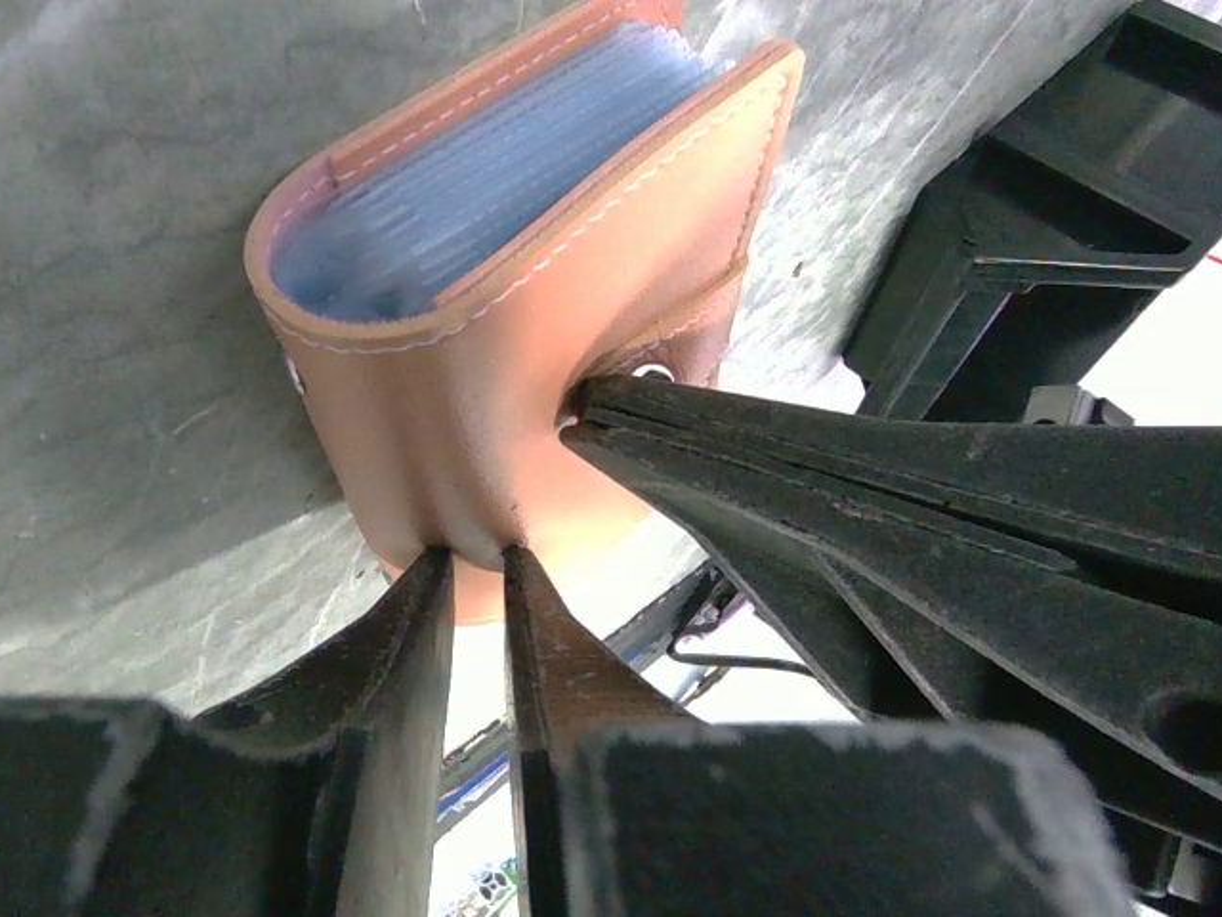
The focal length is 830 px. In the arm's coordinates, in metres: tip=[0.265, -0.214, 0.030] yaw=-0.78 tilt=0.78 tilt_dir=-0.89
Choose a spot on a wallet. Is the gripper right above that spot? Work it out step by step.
Wallet: pixel (493, 253)
Spot straight below the gripper: (477, 560)
Error right in the image ≈ 0.003 m
Error up in the image ≈ 0.071 m
Image right, in the arm's axes = (cos(yaw), sin(yaw)) = (cos(-0.78), sin(-0.78)) = (0.711, -0.703)
Image up, in the arm's axes = (-sin(yaw), cos(yaw)) = (0.703, 0.711)
Move = error right * image right + error up * image up = 0.003 * (0.711, -0.703) + 0.071 * (0.703, 0.711) = (0.052, 0.048) m
Goal = tip + move = (0.265, -0.214) + (0.052, 0.048) = (0.317, -0.166) m
Length of the move = sqrt(0.052^2 + 0.048^2) = 0.071 m
Lined up (within 0.02 m)? 0.071 >= 0.02, so no
